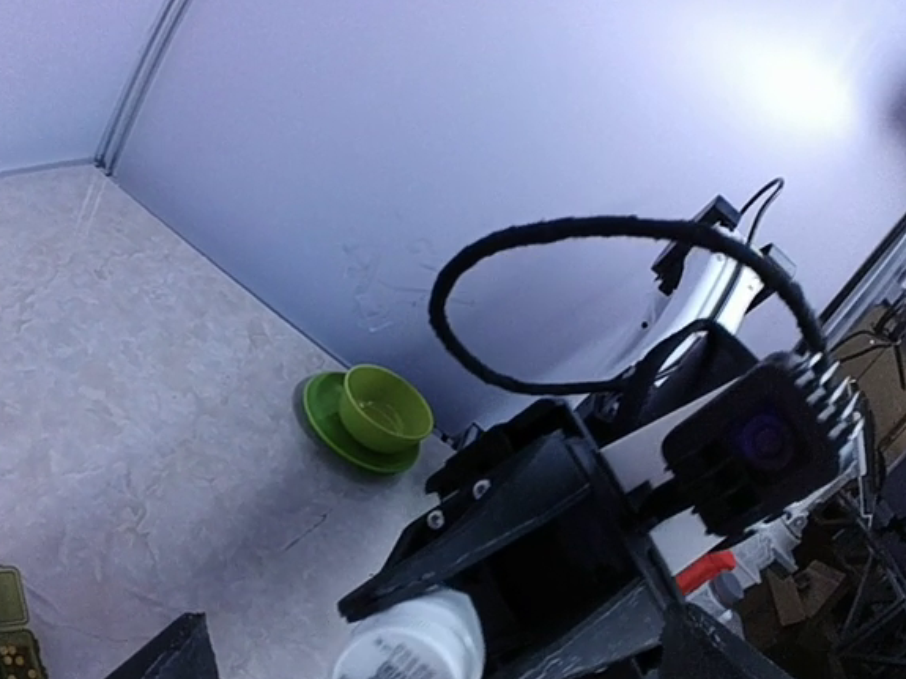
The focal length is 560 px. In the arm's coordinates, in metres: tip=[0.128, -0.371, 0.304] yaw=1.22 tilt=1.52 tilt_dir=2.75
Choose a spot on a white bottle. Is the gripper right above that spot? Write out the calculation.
White bottle: pixel (407, 671)
Spot straight below the gripper: (438, 644)
Gap right in the picture ≈ -0.005 m
Gap up in the picture ≈ -0.005 m
Picture right, in the arm's axes = (cos(yaw), sin(yaw)) = (cos(1.22), sin(1.22)) = (0.344, 0.939)
Picture up, in the arm's axes = (-sin(yaw), cos(yaw)) = (-0.939, 0.344)
Move = gap right × picture right + gap up × picture up = -0.005 × (0.344, 0.939) + (-0.005) × (-0.939, 0.344) = (0.003, -0.006) m
New position = tip + move = (0.128, -0.371) + (0.003, -0.006) = (0.131, -0.377) m
Distance to move = √(0.003² + (-0.006)²) = 0.007 m
Lined up (within 0.02 m)? 0.007 < 0.02, so yes
